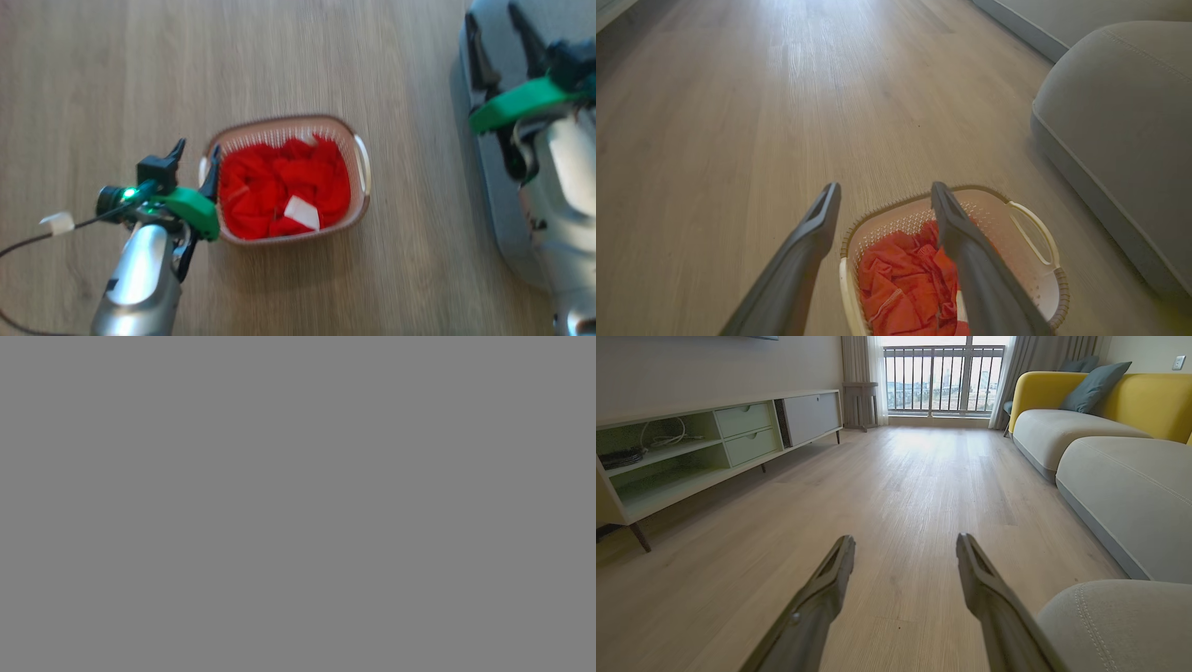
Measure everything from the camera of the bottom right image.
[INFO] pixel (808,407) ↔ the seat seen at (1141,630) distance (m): 2.22
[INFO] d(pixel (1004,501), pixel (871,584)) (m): 0.91
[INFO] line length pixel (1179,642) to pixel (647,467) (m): 1.96
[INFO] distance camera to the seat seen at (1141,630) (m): 0.27
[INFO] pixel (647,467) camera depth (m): 1.34
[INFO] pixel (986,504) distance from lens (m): 1.38
